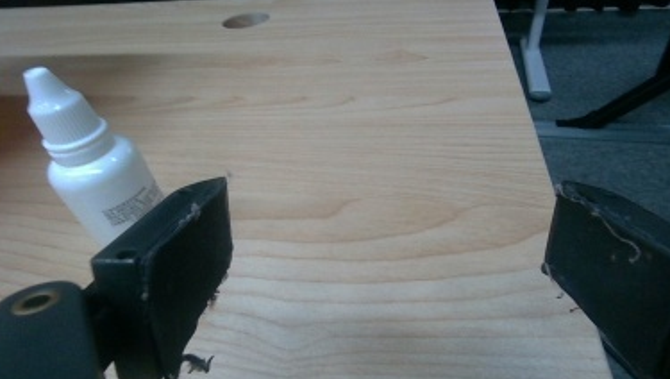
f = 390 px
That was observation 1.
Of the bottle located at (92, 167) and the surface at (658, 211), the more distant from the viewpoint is the surface at (658, 211).
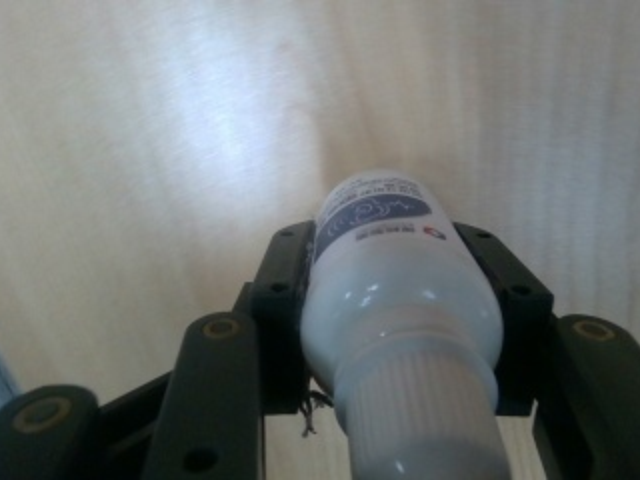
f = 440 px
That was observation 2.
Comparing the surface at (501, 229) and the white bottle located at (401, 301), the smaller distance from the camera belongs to the white bottle located at (401, 301).
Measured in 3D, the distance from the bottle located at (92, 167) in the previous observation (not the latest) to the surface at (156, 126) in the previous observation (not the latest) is 12.9 cm.
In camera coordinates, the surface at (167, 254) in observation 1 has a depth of 6.9 cm.
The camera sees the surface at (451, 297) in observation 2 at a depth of 6.8 cm.
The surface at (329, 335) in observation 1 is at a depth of 13.6 cm.
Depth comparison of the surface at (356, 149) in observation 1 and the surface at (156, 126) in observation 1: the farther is the surface at (156, 126) in observation 1.
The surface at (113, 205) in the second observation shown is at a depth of 13.4 cm.
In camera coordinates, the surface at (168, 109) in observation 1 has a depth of 27.6 cm.
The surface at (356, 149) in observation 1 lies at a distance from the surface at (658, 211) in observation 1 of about 103.9 cm.
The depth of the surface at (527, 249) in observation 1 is 15.3 cm.
